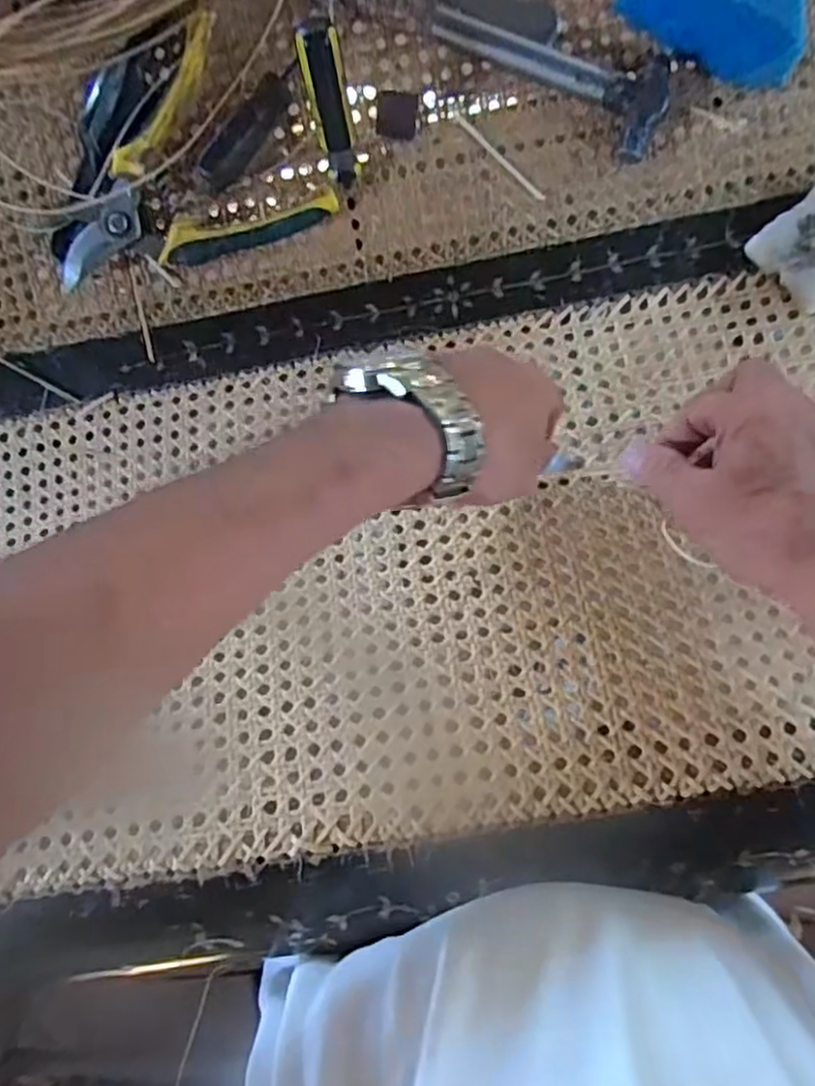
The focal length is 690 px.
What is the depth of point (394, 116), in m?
0.442
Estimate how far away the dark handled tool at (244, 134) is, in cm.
43.4
